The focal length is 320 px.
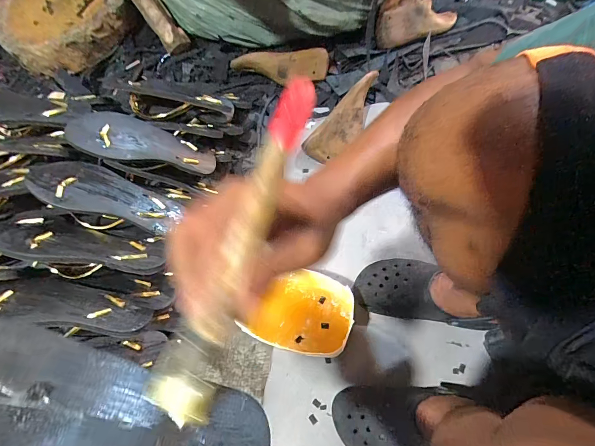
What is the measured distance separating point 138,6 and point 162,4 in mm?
58

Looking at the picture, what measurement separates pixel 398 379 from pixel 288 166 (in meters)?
0.495

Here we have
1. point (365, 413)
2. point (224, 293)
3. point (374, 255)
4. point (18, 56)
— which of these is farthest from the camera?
point (18, 56)

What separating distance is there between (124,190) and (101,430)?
1.456ft

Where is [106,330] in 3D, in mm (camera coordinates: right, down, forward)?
(-257, 144, 436)

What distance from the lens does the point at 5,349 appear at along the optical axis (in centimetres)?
18.1

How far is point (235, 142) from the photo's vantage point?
0.749 m

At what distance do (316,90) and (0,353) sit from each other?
30.06 inches

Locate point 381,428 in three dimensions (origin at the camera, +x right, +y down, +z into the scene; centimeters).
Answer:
(12.6, 30.6, 48.2)

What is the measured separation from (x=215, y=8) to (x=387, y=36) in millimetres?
427

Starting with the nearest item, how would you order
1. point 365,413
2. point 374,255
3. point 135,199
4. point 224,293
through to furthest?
point 224,293, point 365,413, point 135,199, point 374,255

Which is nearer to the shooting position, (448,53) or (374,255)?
(374,255)

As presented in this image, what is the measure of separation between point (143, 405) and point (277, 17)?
2.703 ft

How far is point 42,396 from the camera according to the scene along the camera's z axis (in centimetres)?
17.3

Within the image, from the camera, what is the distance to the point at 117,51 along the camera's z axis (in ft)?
2.695

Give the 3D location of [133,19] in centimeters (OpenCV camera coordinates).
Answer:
(-40.6, -50.3, 80.1)

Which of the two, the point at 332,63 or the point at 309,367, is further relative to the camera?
the point at 332,63

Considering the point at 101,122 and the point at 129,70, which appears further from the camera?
the point at 129,70

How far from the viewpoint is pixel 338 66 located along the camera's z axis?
0.813 meters

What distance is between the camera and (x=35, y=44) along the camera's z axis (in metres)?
0.774

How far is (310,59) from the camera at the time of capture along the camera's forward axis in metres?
0.775

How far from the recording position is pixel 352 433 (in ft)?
1.626

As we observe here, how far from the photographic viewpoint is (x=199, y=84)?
31.63 inches
